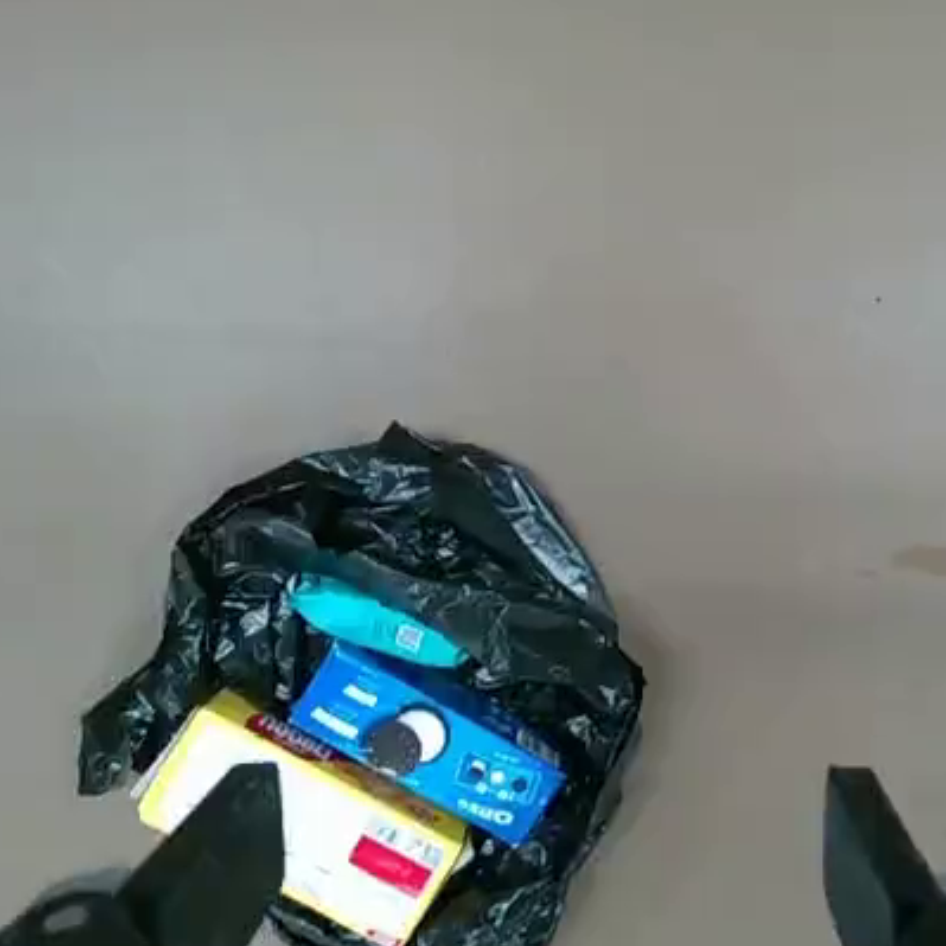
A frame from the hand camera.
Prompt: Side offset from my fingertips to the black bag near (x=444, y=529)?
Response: left 9.7 cm

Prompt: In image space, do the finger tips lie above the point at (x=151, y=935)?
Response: yes

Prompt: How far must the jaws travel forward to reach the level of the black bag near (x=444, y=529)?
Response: 39.6 cm

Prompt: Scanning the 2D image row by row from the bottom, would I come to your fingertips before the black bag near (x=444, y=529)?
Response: yes

